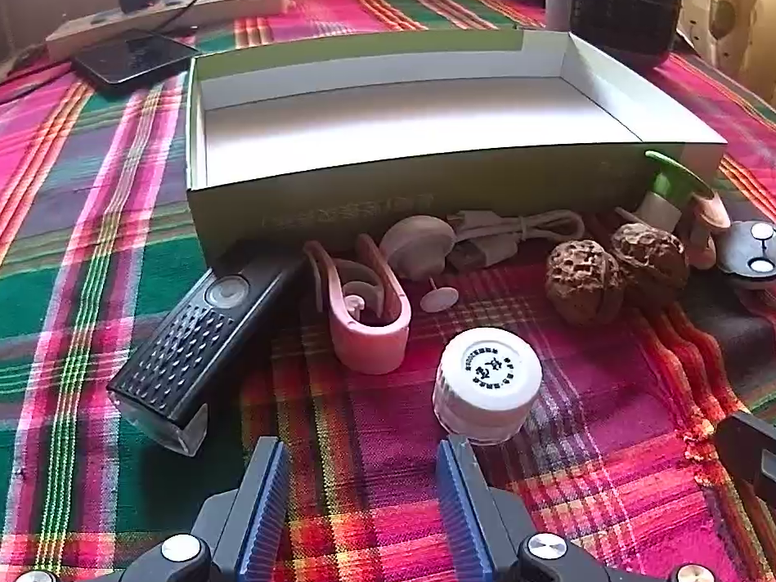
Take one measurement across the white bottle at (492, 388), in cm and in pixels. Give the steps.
Physical span ≈ 2.6 cm
Edge pixels: (438, 365), (533, 405)
Apparent span = √((533 − 438)² + (405 − 365)²) = 103 px
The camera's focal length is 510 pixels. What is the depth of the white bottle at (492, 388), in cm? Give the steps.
Depth = focal length × physical span / apparent span = 510 × 2.6 / 103 = 12.9 cm
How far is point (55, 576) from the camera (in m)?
0.063
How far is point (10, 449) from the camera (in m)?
0.128
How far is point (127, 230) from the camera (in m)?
0.194
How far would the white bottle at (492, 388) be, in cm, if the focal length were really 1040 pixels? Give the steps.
Depth = focal length × physical span / apparent span = 1040 × 2.6 / 103 = 26.3 cm
